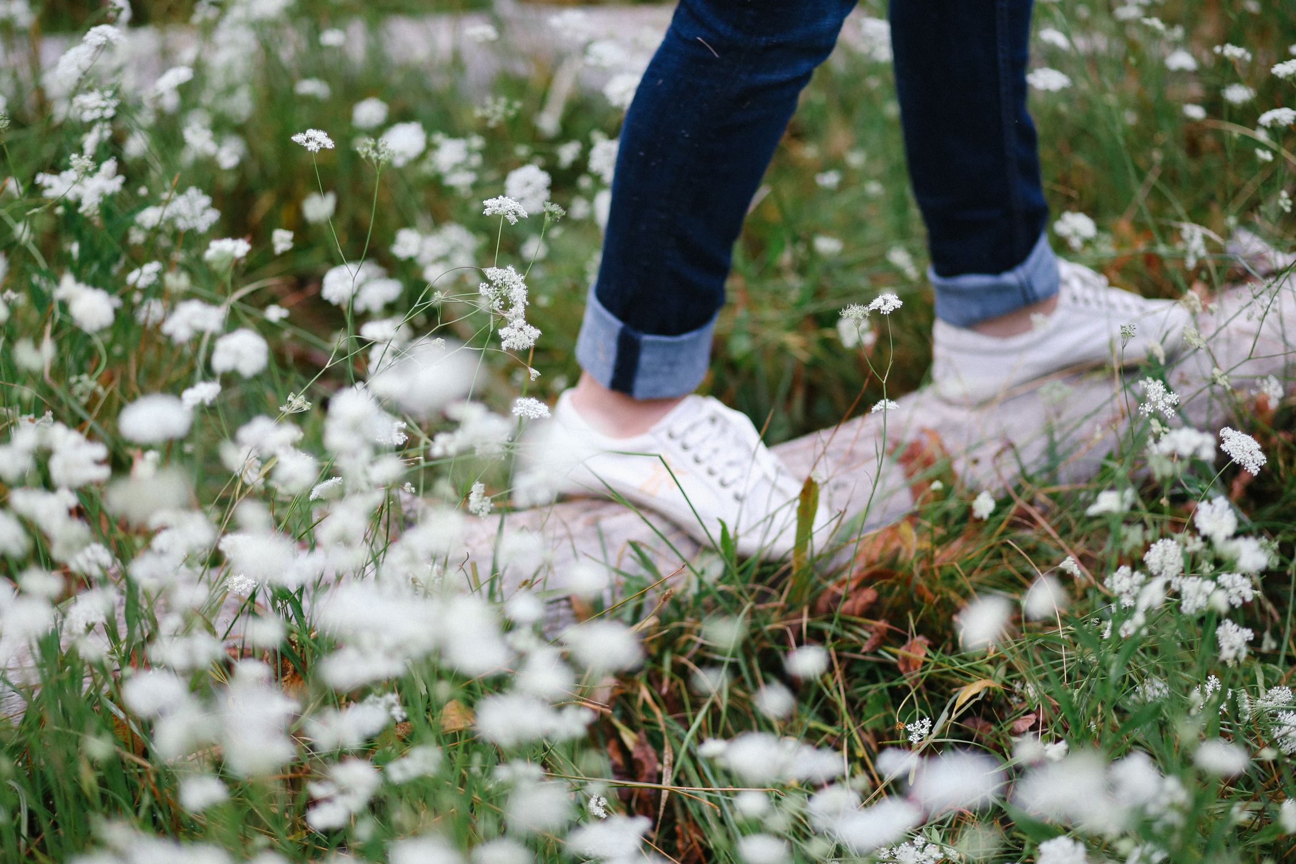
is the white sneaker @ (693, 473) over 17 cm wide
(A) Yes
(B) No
(B)
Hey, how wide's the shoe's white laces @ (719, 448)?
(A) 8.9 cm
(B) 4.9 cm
(B)
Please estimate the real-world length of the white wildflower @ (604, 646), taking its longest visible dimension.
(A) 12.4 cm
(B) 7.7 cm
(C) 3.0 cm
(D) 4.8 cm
(D)
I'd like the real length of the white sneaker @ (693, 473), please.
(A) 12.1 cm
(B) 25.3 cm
(B)
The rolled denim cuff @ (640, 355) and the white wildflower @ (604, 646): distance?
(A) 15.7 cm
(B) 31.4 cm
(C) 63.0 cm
(B)
